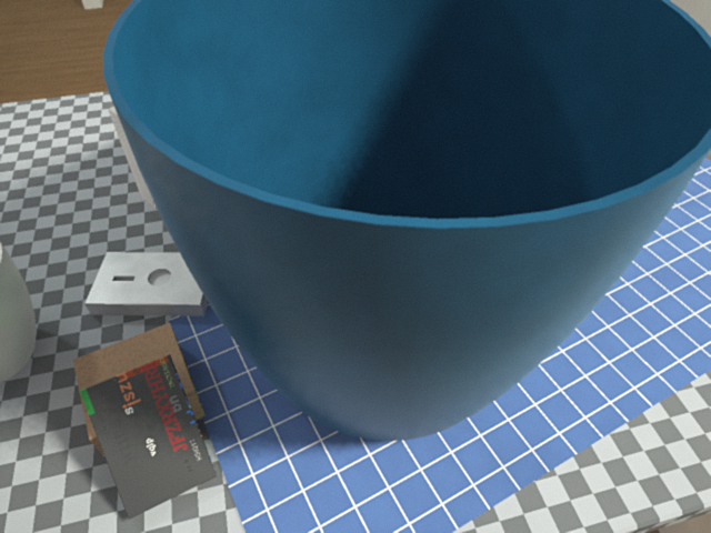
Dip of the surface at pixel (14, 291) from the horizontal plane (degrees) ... 86°
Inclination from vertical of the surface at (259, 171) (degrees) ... 11°
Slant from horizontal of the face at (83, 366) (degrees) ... 0°
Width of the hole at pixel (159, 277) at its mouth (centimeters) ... 1.8 cm
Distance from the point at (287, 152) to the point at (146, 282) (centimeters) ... 14.6 cm
